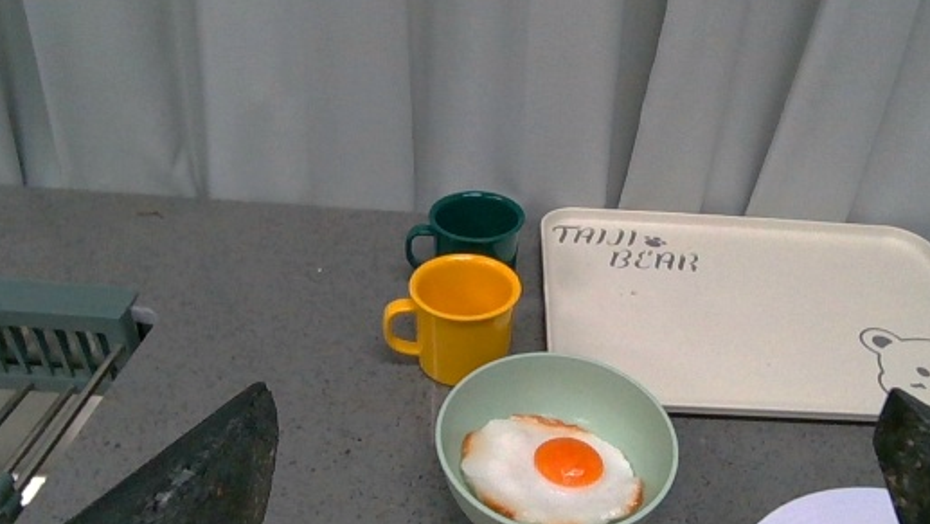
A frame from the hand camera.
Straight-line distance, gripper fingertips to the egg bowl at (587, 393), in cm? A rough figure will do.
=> It's 36 cm.
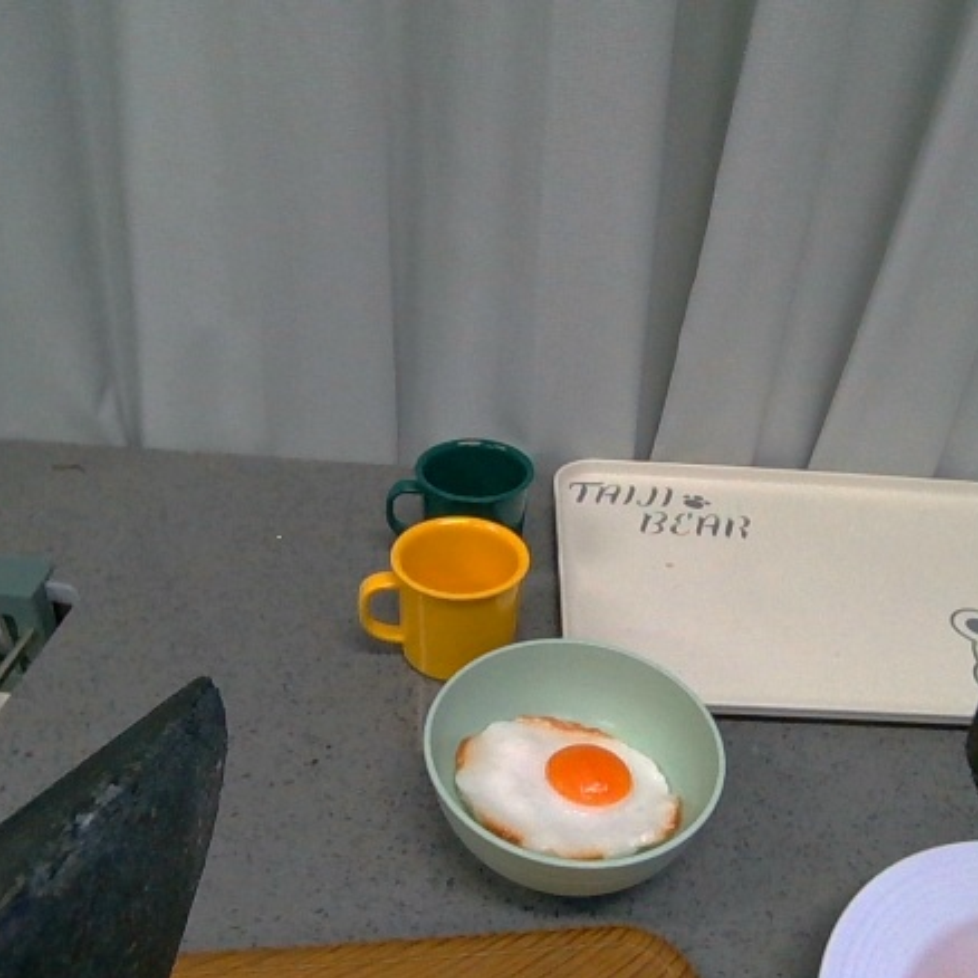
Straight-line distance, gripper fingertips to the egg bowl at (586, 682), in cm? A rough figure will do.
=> It's 36 cm.
